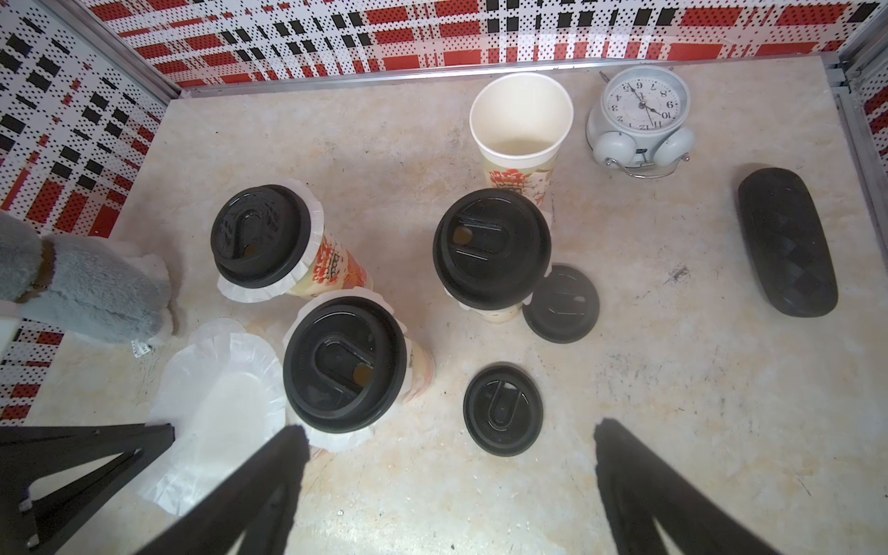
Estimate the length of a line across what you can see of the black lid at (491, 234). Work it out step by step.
Physical span ≈ 8.5 cm
Opposite edges: (491, 188), (491, 309)
Span in pixels = 309 - 188 = 121 px
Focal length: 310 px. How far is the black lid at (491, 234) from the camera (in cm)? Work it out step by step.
Depth = focal length * physical span / span in pixels = 310 * 8.5 / 121 = 21.8 cm
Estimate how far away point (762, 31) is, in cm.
44.0
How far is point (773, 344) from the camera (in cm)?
33.4
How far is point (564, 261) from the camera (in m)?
0.401
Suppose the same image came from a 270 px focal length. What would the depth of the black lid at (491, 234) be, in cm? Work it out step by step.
Depth = focal length * physical span / span in pixels = 270 * 8.5 / 121 = 19.0 cm
